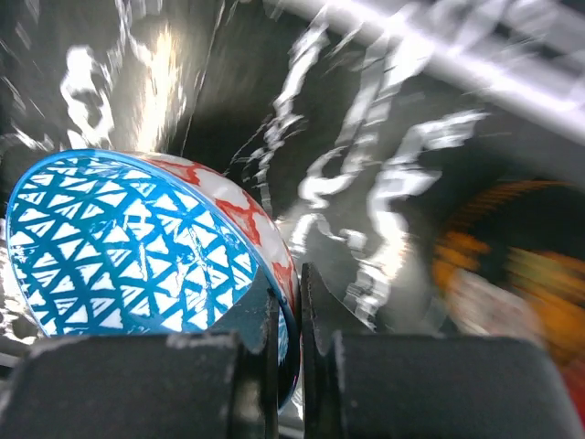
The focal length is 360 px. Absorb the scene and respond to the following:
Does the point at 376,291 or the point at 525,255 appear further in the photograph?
the point at 376,291

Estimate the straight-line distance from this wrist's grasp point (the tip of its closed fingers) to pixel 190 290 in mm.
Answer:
53

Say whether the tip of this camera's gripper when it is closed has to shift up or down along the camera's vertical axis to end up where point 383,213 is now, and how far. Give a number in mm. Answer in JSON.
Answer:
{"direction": "up", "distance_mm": 25}

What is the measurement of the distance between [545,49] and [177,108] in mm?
184

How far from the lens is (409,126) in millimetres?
187

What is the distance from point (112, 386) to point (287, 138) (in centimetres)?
17.1

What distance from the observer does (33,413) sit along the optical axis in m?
0.029

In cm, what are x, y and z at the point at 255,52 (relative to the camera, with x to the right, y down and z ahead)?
(-2.0, -8.3, 17.3)

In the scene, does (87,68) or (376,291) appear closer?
(87,68)

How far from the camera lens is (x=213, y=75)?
0.178 m

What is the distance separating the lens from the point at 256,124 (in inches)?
7.38

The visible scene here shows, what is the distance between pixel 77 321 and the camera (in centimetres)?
15.3

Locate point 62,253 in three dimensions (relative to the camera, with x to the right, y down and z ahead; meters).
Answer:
(-0.099, 0.013, 0.151)

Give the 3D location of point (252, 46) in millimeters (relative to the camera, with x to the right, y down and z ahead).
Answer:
(-21, -86, 172)

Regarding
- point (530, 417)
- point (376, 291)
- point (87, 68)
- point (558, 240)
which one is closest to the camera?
point (530, 417)

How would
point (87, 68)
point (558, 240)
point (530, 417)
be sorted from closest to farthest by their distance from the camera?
1. point (530, 417)
2. point (558, 240)
3. point (87, 68)

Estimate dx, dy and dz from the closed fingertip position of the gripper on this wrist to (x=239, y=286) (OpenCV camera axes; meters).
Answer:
(-0.024, 0.009, 0.012)

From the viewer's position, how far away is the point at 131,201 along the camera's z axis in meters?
0.151

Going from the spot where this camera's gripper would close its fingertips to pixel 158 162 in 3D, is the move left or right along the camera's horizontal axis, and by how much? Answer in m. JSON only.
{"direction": "left", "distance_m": 0.038}

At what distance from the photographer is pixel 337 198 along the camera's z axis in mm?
204

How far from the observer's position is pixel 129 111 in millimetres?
185

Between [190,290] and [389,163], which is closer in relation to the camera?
[190,290]

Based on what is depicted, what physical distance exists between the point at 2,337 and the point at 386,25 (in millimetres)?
313

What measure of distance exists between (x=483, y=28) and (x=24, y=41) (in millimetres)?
221

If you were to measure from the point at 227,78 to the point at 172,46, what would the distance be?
0.030 metres

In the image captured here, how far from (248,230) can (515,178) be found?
0.169m

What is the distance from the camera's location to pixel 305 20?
168mm
